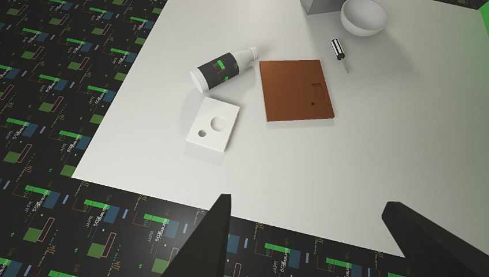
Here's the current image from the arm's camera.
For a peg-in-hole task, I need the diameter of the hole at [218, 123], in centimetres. 3.5
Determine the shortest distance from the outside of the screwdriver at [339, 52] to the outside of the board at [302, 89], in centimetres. 4.9
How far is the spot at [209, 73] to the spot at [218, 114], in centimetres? 8.8
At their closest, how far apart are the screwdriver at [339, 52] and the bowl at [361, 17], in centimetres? 4.2
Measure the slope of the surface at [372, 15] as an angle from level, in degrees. 51
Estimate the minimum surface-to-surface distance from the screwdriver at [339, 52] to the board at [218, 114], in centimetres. 28.6
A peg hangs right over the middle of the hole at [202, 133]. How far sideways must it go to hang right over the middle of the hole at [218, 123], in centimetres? 4.0
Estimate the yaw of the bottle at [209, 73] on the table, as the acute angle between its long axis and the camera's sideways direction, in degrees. 35
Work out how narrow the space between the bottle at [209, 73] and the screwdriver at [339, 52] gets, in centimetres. 20.8
